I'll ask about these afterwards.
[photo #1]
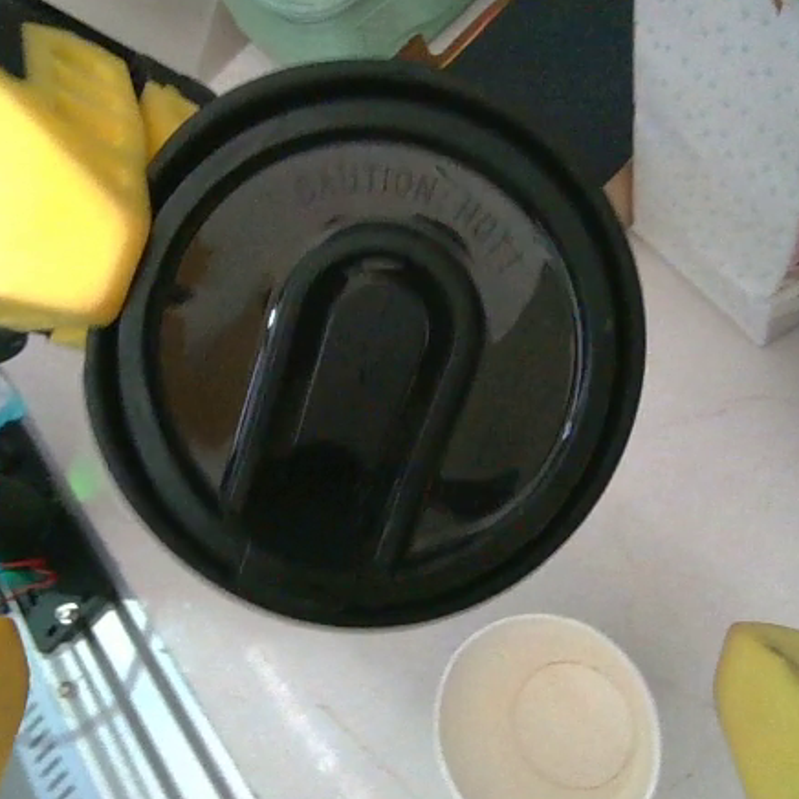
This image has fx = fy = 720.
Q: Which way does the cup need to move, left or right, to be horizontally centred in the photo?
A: left
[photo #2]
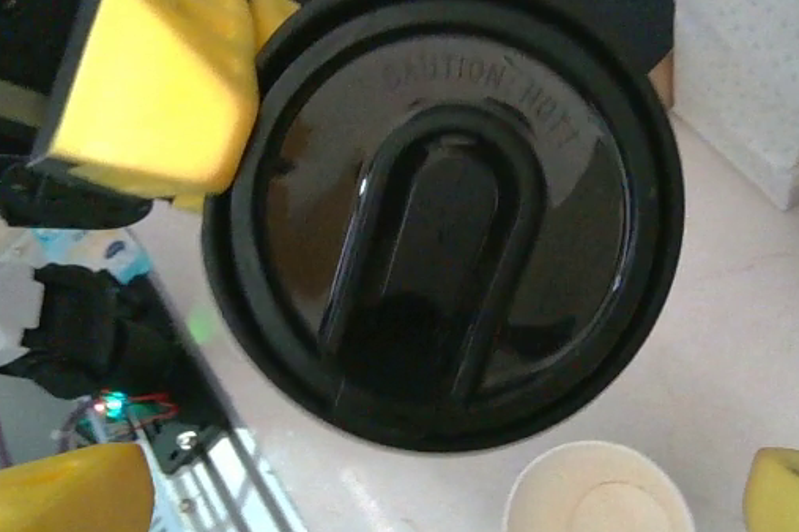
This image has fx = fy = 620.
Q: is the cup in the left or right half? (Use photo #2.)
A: right
